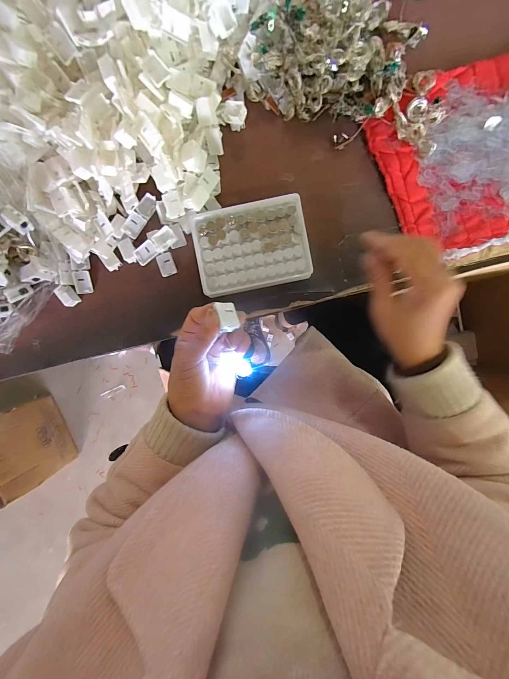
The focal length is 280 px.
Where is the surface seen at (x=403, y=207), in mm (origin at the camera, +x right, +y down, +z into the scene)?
(180, -159, 342)

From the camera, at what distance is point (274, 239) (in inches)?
12.95

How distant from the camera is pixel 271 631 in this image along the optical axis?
0.154 metres

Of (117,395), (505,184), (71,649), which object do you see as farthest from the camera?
(117,395)

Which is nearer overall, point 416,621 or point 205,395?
point 416,621

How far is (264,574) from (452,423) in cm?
22.8

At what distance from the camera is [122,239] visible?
0.348 meters

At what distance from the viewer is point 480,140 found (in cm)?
32.9

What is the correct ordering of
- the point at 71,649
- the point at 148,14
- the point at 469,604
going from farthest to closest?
the point at 148,14
the point at 71,649
the point at 469,604

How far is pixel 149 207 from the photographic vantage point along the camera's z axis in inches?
13.70

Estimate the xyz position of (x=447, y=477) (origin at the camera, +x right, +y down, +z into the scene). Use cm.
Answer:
(13.5, 9.6, 19.7)

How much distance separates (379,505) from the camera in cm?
17.8

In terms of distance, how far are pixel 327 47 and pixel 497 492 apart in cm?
49.2

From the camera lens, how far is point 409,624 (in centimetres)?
15.5

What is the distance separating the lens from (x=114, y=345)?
1.216 feet

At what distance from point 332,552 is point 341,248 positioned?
308 millimetres

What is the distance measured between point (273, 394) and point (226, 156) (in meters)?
0.318

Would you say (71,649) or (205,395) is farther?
(205,395)

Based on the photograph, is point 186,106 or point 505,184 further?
point 505,184

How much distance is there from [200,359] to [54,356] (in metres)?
0.240

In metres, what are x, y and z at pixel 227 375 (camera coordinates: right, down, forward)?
(-0.029, 0.039, 0.303)

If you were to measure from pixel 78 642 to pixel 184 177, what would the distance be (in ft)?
1.321

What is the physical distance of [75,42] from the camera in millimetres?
276
